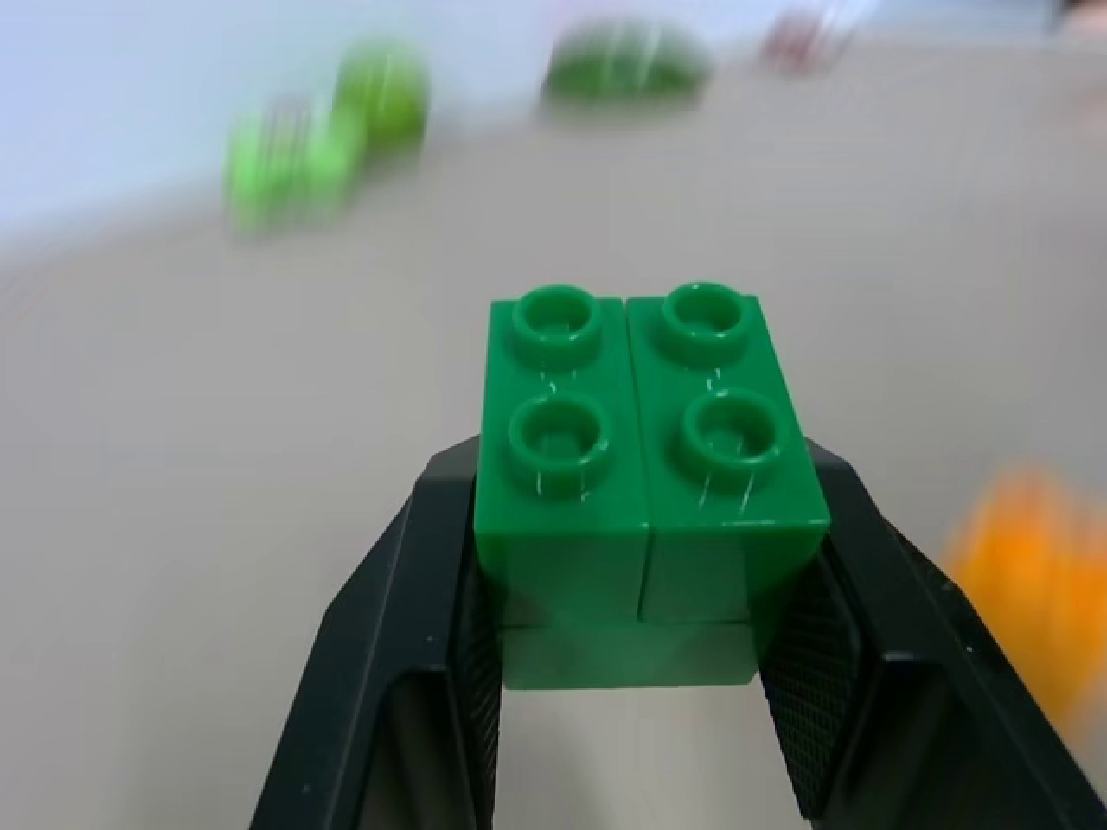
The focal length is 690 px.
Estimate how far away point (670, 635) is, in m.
0.077
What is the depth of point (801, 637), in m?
0.070
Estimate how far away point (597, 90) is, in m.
0.591
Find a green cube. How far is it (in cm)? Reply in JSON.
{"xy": [563, 517], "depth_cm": 6.4}
